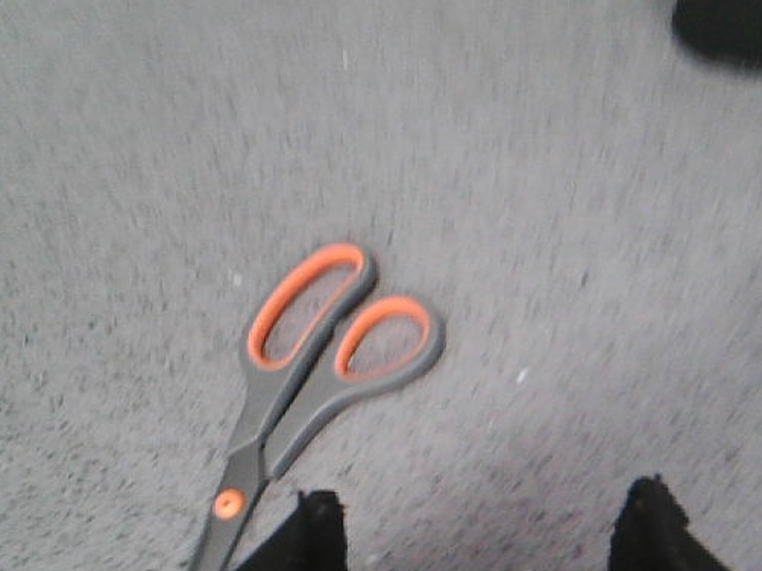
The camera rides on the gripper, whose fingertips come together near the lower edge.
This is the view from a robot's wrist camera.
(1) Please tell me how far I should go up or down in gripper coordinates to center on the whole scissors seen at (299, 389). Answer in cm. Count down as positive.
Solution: 5.6
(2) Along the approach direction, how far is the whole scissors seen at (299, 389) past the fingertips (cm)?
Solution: 17.9
